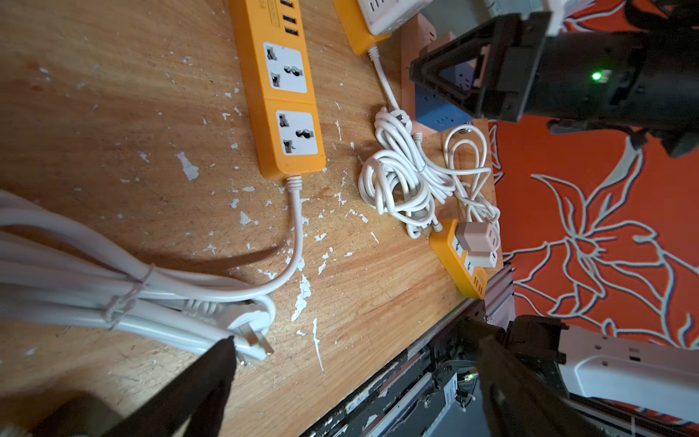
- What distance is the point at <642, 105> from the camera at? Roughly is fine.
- approx. 17 cm
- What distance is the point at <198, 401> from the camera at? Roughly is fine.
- approx. 8 cm
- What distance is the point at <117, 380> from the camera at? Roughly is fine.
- approx. 14 cm
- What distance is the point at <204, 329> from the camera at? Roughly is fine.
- approx. 14 cm
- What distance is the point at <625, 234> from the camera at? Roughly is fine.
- approx. 47 cm
